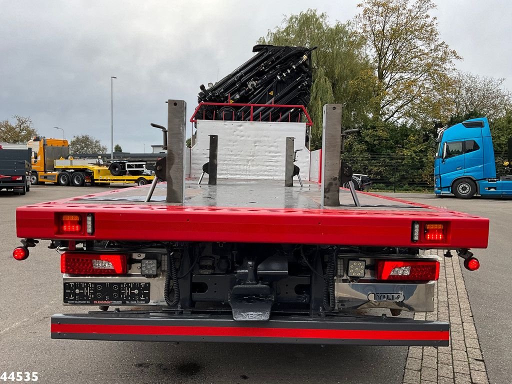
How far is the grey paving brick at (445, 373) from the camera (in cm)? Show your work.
Edge pixels: (445, 364), (445, 380)
Physical size: about 11.9 cm
Apparent size = 380 - 364 = 16 px
Focal length: about 400 px
Depth = focal length * physical size / apparent size = 400 * 11.9 / 16 = 297.5 cm
